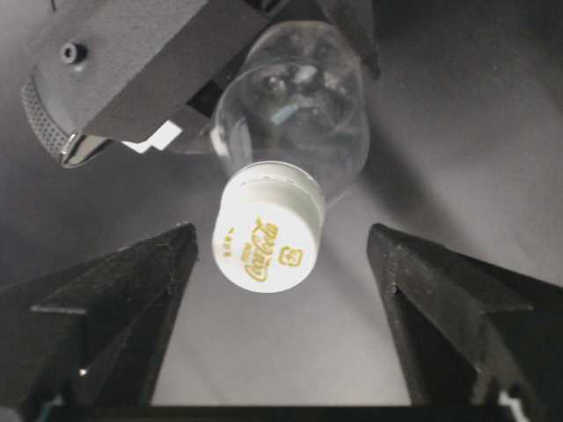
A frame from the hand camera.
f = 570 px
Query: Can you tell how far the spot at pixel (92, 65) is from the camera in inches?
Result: approx. 6.6 inches
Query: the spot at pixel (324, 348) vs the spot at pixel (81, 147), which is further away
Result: the spot at pixel (324, 348)
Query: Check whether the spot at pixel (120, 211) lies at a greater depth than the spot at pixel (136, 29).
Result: yes
